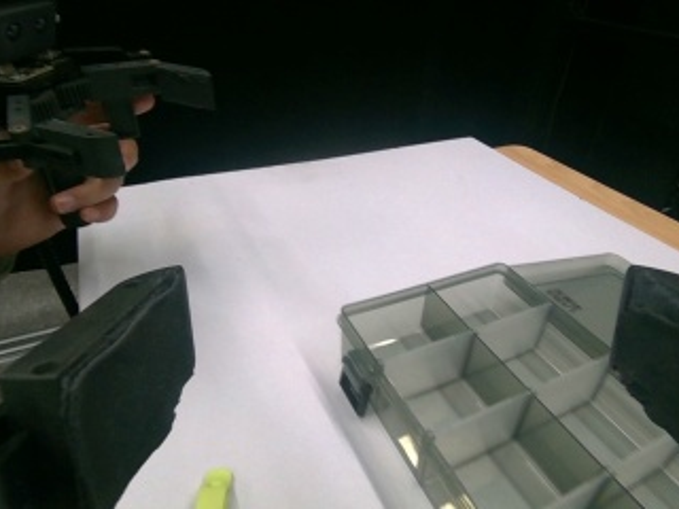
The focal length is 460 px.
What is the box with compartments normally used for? It is used for storing and sorting small items.
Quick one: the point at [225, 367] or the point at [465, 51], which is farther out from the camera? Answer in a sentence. My answer is the point at [465, 51].
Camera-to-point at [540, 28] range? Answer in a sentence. That's 1.237 m.
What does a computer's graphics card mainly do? Renders images for display
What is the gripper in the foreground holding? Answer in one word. Nothing
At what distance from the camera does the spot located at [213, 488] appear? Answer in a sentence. Its depth is about 0.221 m.
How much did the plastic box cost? I can't tell the box's price from the photo.
